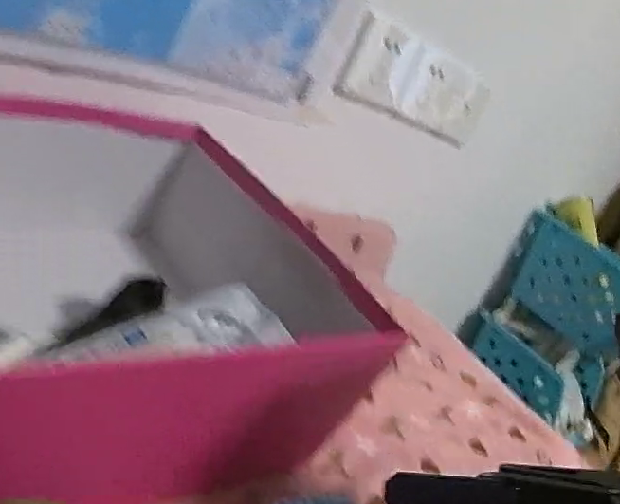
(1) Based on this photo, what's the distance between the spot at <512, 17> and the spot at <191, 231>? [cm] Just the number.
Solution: 48.8
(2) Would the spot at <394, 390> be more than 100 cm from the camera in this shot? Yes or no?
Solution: no
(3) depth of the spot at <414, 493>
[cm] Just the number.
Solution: 23.1
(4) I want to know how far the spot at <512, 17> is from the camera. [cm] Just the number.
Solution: 65.0
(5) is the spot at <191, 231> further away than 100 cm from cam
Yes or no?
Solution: no
